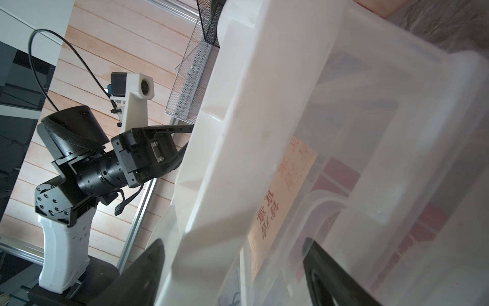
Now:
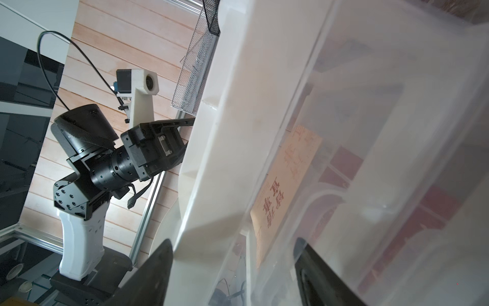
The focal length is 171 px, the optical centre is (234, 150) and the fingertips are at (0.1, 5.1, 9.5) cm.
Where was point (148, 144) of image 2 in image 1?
[139, 150]
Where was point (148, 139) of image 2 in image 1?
[140, 144]
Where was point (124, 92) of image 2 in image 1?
[118, 95]
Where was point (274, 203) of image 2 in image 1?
[268, 213]
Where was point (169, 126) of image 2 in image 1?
[162, 132]
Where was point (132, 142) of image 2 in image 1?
[123, 147]
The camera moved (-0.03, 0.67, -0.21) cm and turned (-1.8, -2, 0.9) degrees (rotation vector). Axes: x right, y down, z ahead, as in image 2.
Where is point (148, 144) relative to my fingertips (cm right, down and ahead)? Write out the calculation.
Match in image 1: (139, 150)
Lens distortion: small
With the camera's turn undone = (139, 150) rotated by (1.8, 2, -0.9) degrees = (147, 146)
Shift in y = 146 − 144 = 2 px, too small to triangulate
Estimated depth ≈ 22.5 cm
Right of the camera = (x − centre x) × depth / focal length = (148 − 234) × 22.5 / 171 = -11.3 cm
Down from the camera = (y − centre y) × depth / focal length = (144 − 150) × 22.5 / 171 = -0.8 cm
From the fingertips = (right, down, depth) − fingertips = (-11.3, -0.8, 22.5) − (0.1, 5.1, 9.5) = (-11.4, -5.9, 13.0) cm
Between the fingers? no
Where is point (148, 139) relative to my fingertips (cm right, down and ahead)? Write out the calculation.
Match in image 1: (140, 144)
Lens distortion: small
With the camera's turn undone = (140, 144) rotated by (1.8, 2, -0.9) degrees = (147, 140)
Shift in x = 147 − 148 = -1 px, too small to triangulate
Estimated depth ≈ 22.5 cm
Right of the camera = (x − centre x) × depth / focal length = (148 − 234) × 22.5 / 171 = -11.3 cm
Down from the camera = (y − centre y) × depth / focal length = (139 − 150) × 22.5 / 171 = -1.4 cm
From the fingertips = (right, down, depth) − fingertips = (-11.3, -1.4, 22.5) − (0.1, 5.1, 9.5) = (-11.4, -6.5, 13.0) cm
Between the fingers? no
